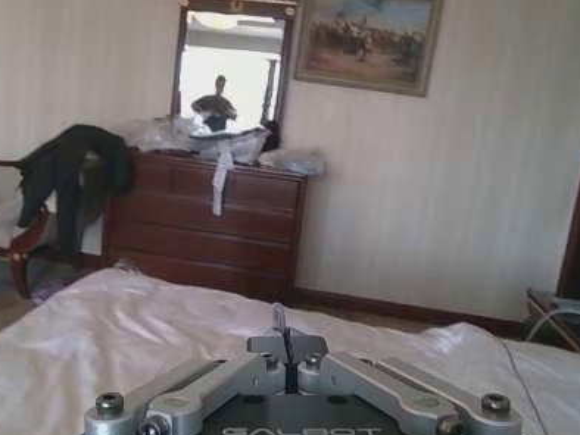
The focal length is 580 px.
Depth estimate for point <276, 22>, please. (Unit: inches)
137.0
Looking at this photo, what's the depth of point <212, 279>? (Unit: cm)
332.6
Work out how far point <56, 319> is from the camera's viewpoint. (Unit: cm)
143.2
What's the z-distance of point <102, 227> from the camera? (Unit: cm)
336.3
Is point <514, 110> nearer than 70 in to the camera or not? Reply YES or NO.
NO
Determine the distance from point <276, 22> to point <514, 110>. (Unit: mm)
1513
